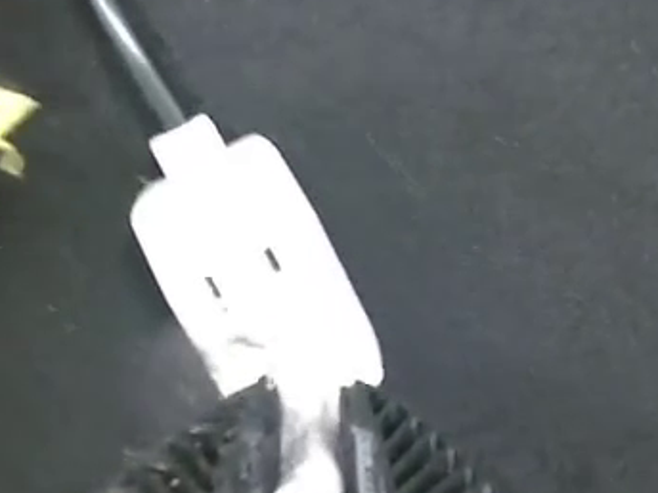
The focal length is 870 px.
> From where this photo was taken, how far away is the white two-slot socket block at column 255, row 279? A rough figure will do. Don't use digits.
Fifteen centimetres
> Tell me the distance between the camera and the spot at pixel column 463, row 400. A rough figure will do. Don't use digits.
Eighteen centimetres
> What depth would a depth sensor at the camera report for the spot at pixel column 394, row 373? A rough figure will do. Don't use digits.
Eighteen centimetres
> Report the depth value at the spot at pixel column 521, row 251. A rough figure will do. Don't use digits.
Seventeen centimetres
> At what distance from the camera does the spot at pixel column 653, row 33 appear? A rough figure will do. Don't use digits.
Sixteen centimetres
